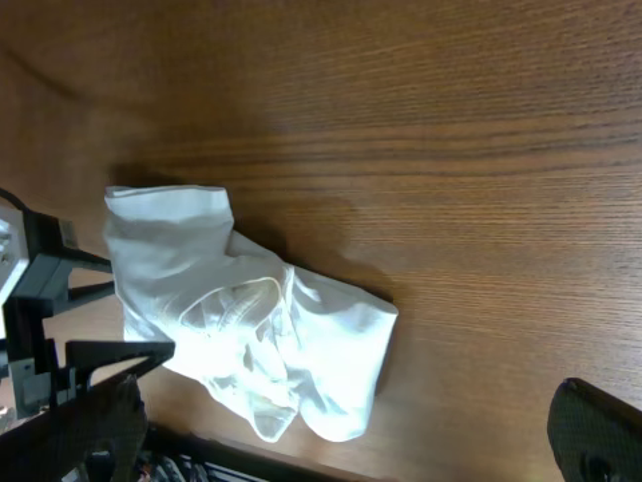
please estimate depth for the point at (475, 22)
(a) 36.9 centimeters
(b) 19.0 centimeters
b
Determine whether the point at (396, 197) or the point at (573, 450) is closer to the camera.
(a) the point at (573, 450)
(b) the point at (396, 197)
a
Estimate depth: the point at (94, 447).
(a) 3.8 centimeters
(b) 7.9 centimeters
b
